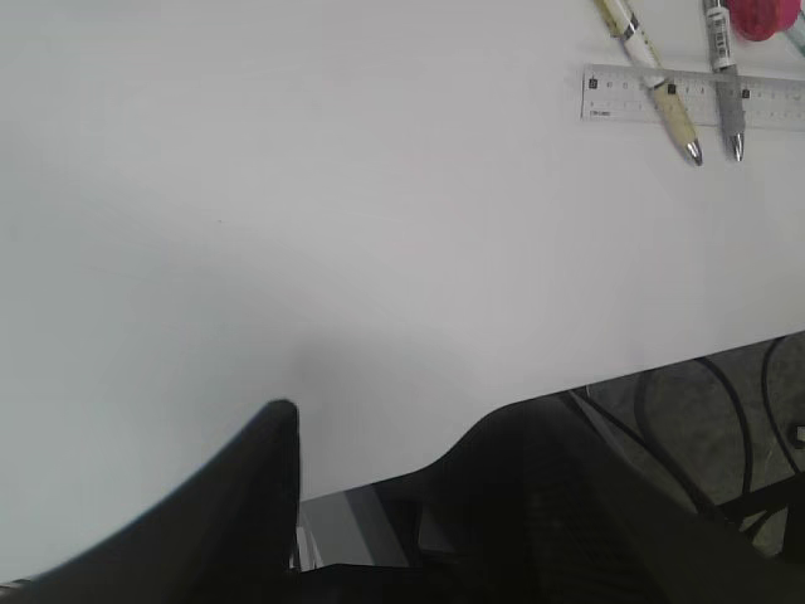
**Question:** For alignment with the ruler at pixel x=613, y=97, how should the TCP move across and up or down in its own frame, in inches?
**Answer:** Shift 4.6 in right and 1.7 in up.

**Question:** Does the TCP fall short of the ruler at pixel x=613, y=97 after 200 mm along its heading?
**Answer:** yes

